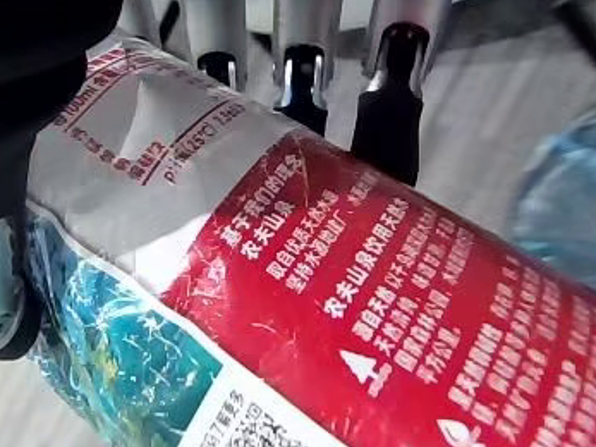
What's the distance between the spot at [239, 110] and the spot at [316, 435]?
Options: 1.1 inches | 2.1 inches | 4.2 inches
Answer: 2.1 inches
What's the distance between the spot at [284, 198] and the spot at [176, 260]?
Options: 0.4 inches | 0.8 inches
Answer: 0.8 inches
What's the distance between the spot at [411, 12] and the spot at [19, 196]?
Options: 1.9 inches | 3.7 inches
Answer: 3.7 inches
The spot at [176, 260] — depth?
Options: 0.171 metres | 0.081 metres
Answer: 0.081 metres
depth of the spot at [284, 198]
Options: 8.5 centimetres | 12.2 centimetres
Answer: 8.5 centimetres
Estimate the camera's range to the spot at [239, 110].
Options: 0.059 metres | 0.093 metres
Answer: 0.093 metres
